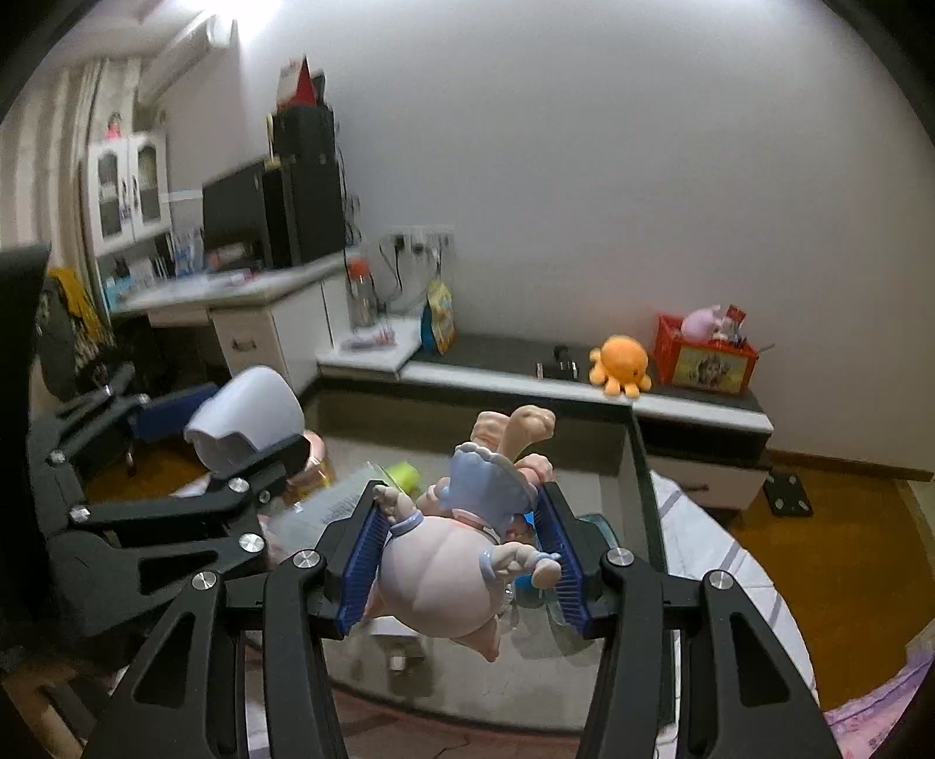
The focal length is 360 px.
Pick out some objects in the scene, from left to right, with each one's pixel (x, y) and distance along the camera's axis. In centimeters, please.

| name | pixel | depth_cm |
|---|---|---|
| black monitor | [235, 204] | 112.2 |
| clear water bottle | [362, 299] | 123.6 |
| yellow snack bag | [437, 331] | 117.1 |
| orange octopus plush | [621, 362] | 91.4 |
| red toy box | [680, 361] | 92.7 |

